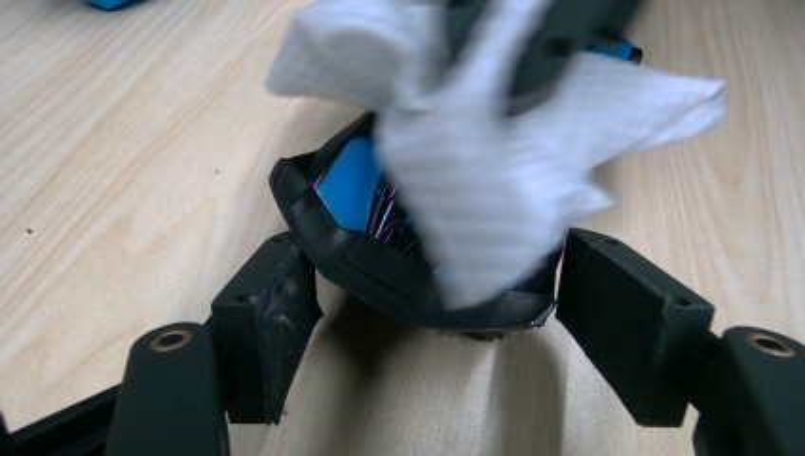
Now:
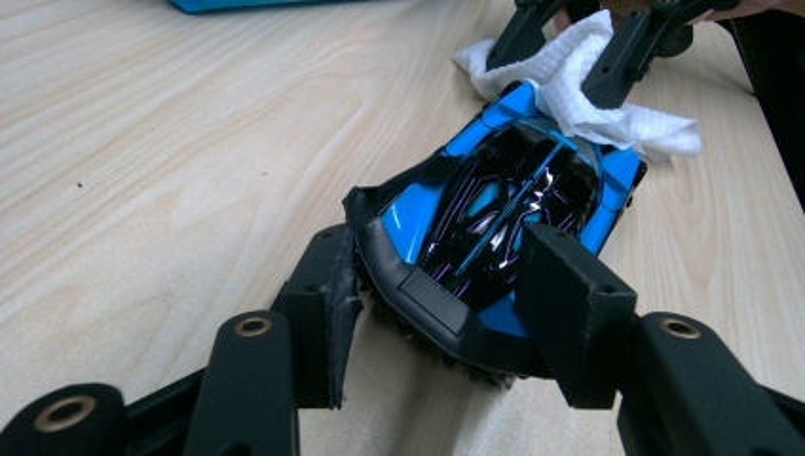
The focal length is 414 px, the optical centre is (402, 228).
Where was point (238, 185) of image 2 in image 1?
[191, 191]
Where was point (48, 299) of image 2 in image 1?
[19, 357]
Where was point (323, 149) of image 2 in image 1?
[276, 128]
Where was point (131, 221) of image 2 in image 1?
[88, 257]
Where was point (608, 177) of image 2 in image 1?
moved
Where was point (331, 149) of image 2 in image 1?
[285, 126]
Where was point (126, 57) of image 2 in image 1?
[53, 78]
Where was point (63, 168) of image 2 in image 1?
[10, 216]
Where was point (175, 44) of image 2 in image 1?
[102, 49]
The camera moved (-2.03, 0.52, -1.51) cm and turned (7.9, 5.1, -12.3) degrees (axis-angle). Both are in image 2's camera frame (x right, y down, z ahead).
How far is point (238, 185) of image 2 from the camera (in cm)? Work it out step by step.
Match in image 1: (191, 191)
Lens distortion: small
With the camera's turn undone = (191, 191) rotated by (-7.9, -5.1, 12.3) degrees = (152, 197)
Parallax in x = 152 - 238 = -86 px
Pixels from centre = 152 - 402 = -250 px
Depth = (focal length · move right - pixels from centre · move ahead) / parallax = (414 · (-2.03) - (-250) · (-1.51)) / (-86) = (-840.42 - 377.5) / (-86) = -1217.92 / (-86) = 14.2 cm
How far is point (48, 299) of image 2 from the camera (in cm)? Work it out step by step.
Match in image 1: (19, 357)
Lens distortion: small
With the camera's turn undone = (19, 357) rotated by (-7.9, -5.1, 12.3) degrees = (-104, 335)
Parallax in x = -104 - 48 = -152 px
Pixels from centre = -104 - 402 = -506 px
Depth = (focal length · move right - pixels from centre · move ahead) / parallax = (414 · (-2.03) - (-506) · (-1.51)) / (-152) = (-840.42 - 764.06) / (-152) = -1604.48 / (-152) = 10.6 cm
